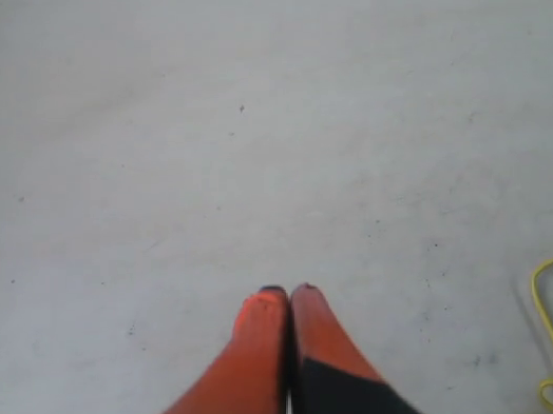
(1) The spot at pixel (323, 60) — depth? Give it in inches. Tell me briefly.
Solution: The spot at pixel (323, 60) sits about 18 inches away.
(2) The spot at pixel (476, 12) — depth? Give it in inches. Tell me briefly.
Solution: The spot at pixel (476, 12) sits about 19 inches away.
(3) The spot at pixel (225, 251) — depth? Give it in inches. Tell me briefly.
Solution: The spot at pixel (225, 251) sits about 16 inches away.
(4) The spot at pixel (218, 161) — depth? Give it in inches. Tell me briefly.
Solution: The spot at pixel (218, 161) sits about 17 inches away.
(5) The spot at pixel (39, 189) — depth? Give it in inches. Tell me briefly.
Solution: The spot at pixel (39, 189) sits about 16 inches away.
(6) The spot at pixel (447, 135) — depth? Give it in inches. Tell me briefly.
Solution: The spot at pixel (447, 135) sits about 17 inches away.
